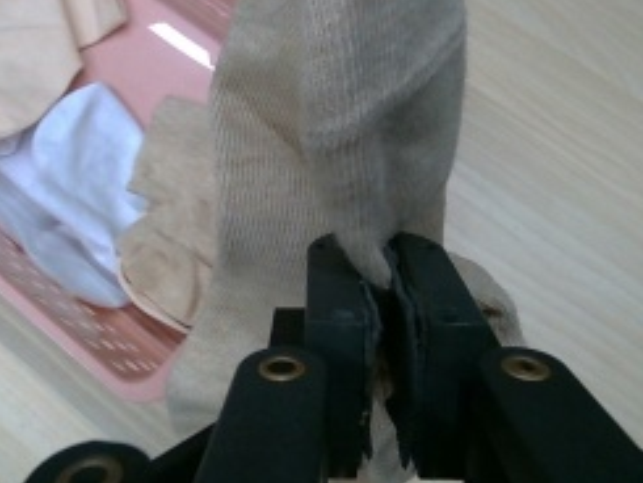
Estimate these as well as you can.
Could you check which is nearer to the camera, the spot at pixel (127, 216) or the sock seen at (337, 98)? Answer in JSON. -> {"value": "sock seen at (337, 98)"}
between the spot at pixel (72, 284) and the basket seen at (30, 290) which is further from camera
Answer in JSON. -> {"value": "spot at pixel (72, 284)"}
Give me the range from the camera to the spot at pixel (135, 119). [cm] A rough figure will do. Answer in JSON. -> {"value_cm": 34}
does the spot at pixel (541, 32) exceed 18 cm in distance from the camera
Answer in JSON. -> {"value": true}
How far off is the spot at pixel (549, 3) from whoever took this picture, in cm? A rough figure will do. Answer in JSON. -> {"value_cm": 36}
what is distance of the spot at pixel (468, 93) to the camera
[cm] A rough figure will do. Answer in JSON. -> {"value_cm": 35}
